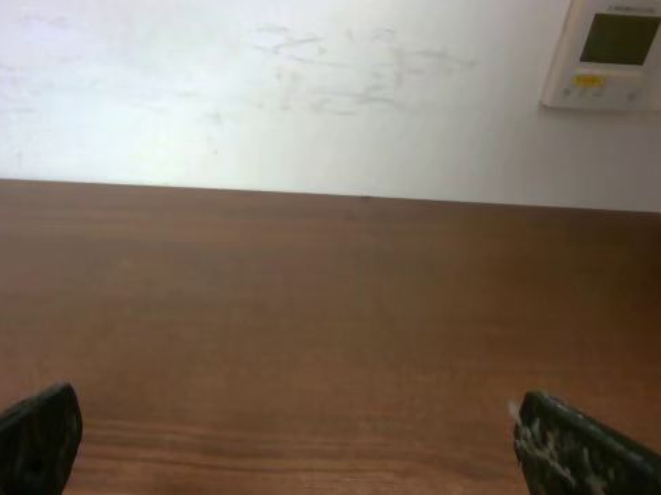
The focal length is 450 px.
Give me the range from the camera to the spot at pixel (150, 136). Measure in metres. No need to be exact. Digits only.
0.57
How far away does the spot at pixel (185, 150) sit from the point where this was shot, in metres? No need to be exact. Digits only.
0.58
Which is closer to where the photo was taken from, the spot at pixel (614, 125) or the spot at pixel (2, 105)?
spot at pixel (2, 105)
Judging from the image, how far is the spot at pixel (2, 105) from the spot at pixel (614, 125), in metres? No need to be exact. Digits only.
0.80
